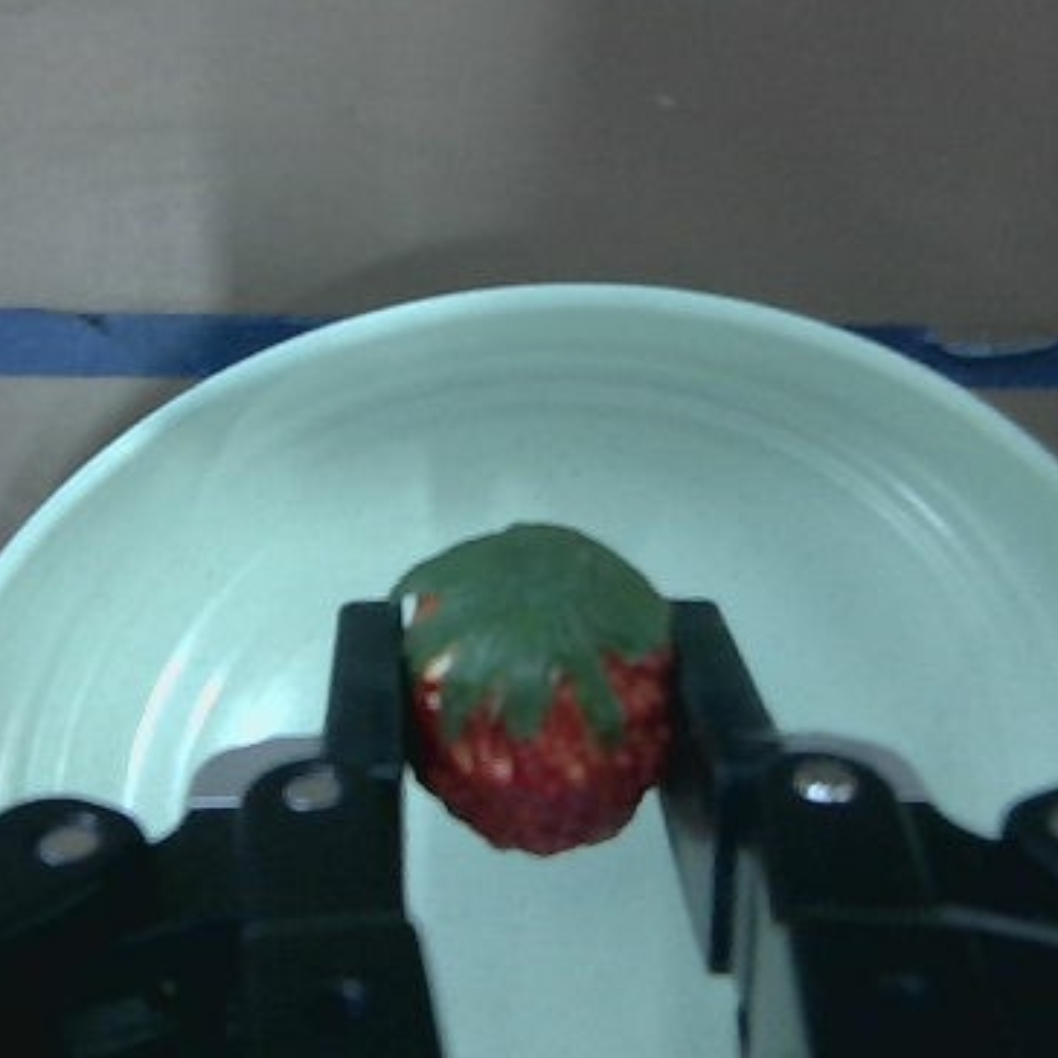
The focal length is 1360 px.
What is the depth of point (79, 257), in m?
0.195
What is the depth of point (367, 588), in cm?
20.0
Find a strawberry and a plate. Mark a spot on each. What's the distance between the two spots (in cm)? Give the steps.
Strawberry: pixel (539, 635), depth ≈ 13.1 cm
Plate: pixel (925, 591), depth ≈ 20.1 cm
Gap in the image plane ≈ 6.3 cm
Depth gap = 20.1 − 13.1 = 7.0 cm
Straight-line distance = √(gap in the image plane² + depth gap²) = √(6.3² + 7.0²) = 9.4 cm
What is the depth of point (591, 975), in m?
0.220
